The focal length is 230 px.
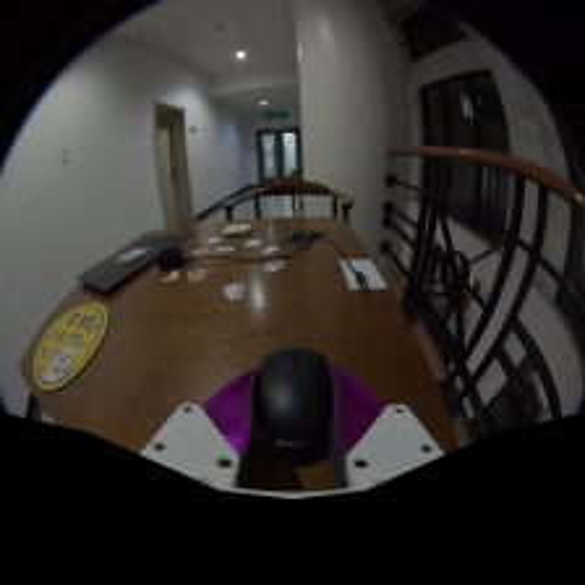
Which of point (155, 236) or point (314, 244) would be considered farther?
point (155, 236)

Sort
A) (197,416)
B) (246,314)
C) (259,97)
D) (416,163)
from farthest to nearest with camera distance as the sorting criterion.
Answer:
(259,97) → (416,163) → (246,314) → (197,416)

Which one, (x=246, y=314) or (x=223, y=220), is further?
(x=223, y=220)

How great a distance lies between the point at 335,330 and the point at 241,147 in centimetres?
691.6

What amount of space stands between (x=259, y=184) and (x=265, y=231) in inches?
264.70

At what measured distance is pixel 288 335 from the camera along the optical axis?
0.251m

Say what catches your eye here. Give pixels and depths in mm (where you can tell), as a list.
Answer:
- brown wooden table (236, 327): 265 mm
- stair railing (484, 249)
- round yellow mat (71, 340)
- white sheet (364, 270): 376 mm
- dark laptop (118, 265): 429 mm
- chair (293, 186): 1216 mm

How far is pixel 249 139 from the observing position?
5641 millimetres

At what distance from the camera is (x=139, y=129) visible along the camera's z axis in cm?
163.4

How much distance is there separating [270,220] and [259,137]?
666.2 cm

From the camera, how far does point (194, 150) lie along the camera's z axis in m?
3.133

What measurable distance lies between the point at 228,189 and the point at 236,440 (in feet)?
18.949

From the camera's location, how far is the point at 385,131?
3.573 feet

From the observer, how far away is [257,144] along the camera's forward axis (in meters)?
5.735

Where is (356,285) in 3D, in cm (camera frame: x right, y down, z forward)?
(9.6, -0.9, 33.6)

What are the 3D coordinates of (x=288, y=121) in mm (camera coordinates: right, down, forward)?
(-127, -4960, 5287)

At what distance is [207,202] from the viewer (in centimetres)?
403.4

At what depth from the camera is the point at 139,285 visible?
36.2 centimetres
